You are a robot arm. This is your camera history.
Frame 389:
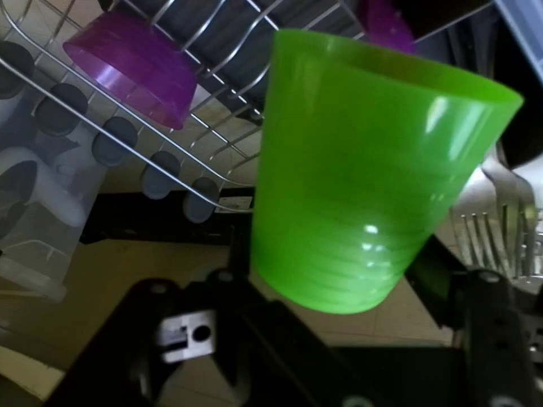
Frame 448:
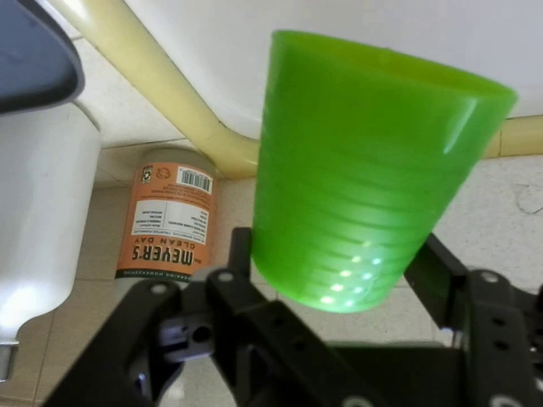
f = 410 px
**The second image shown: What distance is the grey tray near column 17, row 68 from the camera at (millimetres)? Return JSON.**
{"result_mm": 161}

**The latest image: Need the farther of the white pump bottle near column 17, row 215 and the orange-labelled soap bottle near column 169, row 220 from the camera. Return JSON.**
{"result": "orange-labelled soap bottle"}

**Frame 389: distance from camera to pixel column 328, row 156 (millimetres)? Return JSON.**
{"result_mm": 106}

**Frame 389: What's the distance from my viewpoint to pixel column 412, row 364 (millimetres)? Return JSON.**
{"result_mm": 91}

